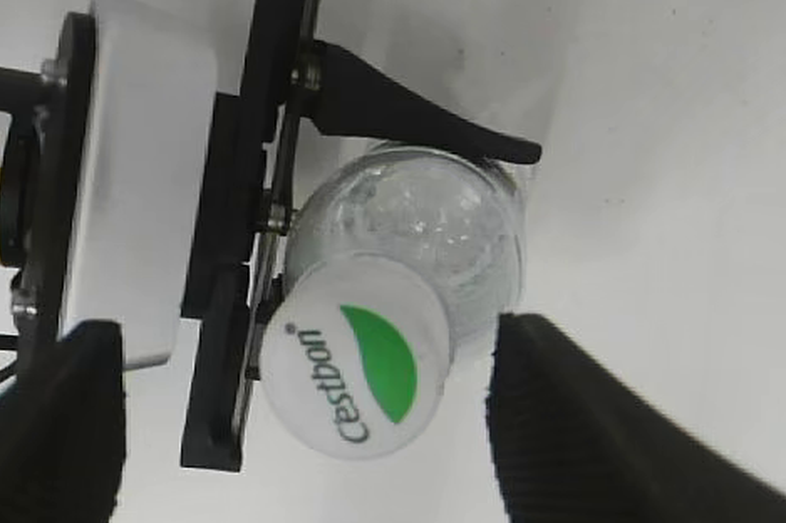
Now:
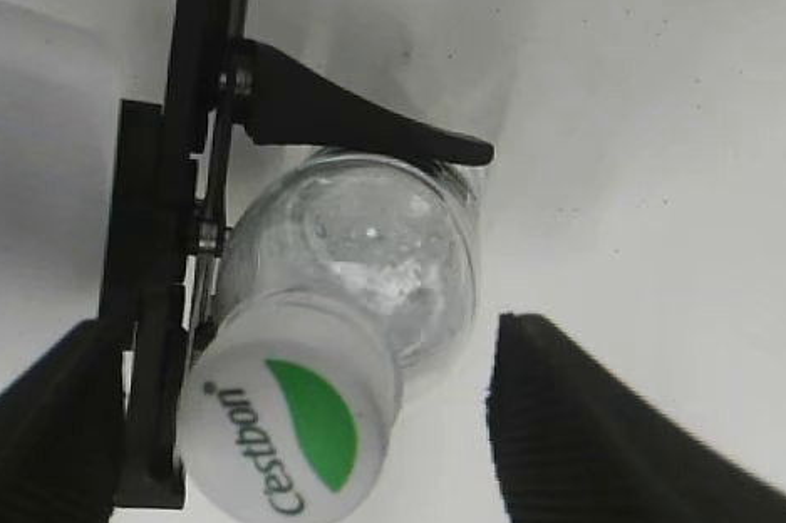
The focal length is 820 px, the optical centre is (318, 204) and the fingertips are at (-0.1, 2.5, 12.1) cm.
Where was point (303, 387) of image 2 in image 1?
[372, 330]
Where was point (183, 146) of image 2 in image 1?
[257, 135]
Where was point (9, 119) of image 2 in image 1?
[125, 98]
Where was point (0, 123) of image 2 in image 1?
[118, 100]
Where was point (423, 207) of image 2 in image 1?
[473, 199]
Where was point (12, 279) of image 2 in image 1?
[122, 236]
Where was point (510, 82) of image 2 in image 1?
[558, 84]
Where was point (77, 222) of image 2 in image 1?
[177, 183]
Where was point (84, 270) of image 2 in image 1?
[180, 235]
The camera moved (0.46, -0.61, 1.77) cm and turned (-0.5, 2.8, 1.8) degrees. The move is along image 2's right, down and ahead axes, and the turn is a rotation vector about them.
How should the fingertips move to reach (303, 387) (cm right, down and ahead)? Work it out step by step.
Same point in image 1: (372, 330)
Lens distortion: small
Without the rotation = (372, 330) rotated by (0.5, -2.8, -1.8) degrees = (336, 321)
Shift in y = 321 - 387 = -66 px
Pixels from centre = 321 - 204 = 117 px
Depth = (focal length * move down - pixels from centre * move ahead) / shift = (820 * (-0.61) - 117 * 1.77) / (-66) = (-500.2 - 207.09) / (-66) = -707.29 / (-66) = 10.7 cm
Right of the camera = (x - centre x) * depth / focal length = (303 - 318) * 10.7 / 820 = -0.2 cm
Down from the camera = (y - centre y) * depth / focal length = (387 - 204) * 10.7 / 820 = 2.4 cm
Offset = (right, down, depth) - fingertips = (-0.2, 2.4, 10.7) - (-0.1, 2.5, 12.1) = (-0.1, -0.1, -1.4) cm
Between the fingers? yes
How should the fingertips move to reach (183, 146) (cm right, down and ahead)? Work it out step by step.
Same point in image 1: (257, 135)
Lens distortion: small
Without the rotation = (257, 135) rotated by (0.5, -2.8, -1.8) degrees = (214, 130)
Shift in x = 214 - 183 = 31 px
Pixels from centre = 214 - 318 = -104 px
Depth = (focal length * move right - pixels from centre * move ahead) / shift = (820 * 0.46 - (-104) * 1.77) / 31 = (377.2 - (-184.08)) / 31 = 561.28 / 31 = 18.1 cm
Right of the camera = (x - centre x) * depth / focal length = (183 - 318) * 18.1 / 820 = -3.0 cm
Down from the camera = (y - centre y) * depth / focal length = (146 - 204) * 18.1 / 820 = -1.3 cm
Offset = (right, down, depth) - fingertips = (-3.0, -1.3, 18.1) - (-0.1, 2.5, 12.1) = (-2.9, -3.8, 6.0) cm
Between the fingers? no
